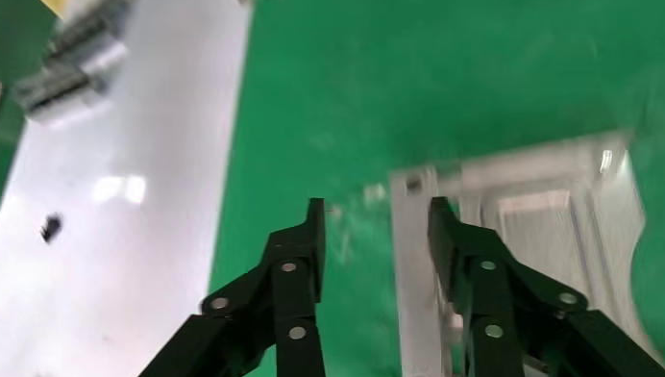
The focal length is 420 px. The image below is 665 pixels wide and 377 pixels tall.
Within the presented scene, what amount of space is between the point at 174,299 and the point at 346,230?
0.599 ft

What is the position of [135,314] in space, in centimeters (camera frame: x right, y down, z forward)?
(-17.2, 11.1, 36.8)

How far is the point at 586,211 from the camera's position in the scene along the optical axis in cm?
21.4

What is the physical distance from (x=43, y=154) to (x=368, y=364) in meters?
0.511

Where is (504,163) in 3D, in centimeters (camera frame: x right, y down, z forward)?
(10.0, -1.4, 23.9)

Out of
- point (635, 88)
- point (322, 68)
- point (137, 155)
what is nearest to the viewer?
point (635, 88)

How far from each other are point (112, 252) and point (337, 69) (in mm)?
282

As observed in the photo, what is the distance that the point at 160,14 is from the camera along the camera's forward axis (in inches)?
22.03

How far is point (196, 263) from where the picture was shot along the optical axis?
1.186 feet

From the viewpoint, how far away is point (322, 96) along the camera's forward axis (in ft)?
1.036

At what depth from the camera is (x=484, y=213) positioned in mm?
235

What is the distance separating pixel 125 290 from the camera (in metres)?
0.385

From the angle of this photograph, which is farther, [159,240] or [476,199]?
[159,240]

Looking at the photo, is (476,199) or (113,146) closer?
(476,199)

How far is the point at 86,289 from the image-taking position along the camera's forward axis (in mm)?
407

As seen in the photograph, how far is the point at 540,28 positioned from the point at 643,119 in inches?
3.34

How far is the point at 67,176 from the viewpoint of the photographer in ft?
1.641

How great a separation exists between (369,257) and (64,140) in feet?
1.511

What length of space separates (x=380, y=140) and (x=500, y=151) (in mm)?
77

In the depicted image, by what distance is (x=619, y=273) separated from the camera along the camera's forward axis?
0.199 metres

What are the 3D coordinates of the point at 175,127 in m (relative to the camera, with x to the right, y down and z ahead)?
(-0.165, -0.064, 0.449)

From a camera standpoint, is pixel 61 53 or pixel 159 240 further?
pixel 61 53

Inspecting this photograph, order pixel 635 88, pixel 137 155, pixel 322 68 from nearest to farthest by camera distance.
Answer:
pixel 635 88 → pixel 322 68 → pixel 137 155
